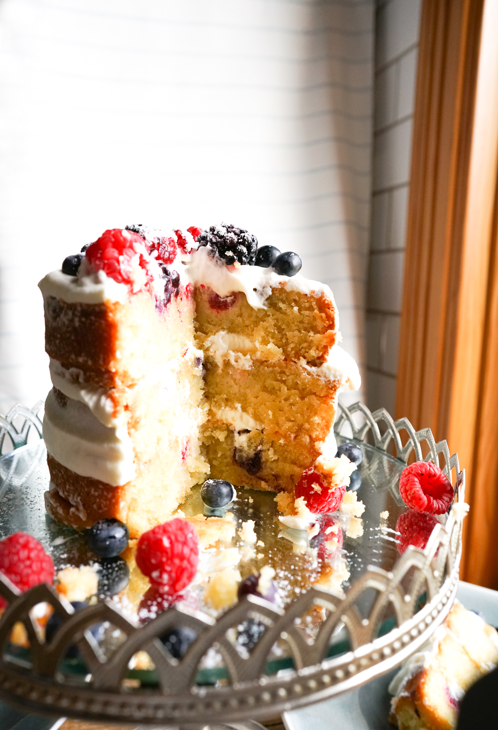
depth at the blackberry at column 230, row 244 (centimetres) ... 33
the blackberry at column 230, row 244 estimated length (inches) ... 1
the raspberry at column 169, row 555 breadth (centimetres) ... 2
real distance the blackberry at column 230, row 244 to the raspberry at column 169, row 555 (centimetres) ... 14
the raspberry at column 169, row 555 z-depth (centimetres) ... 25
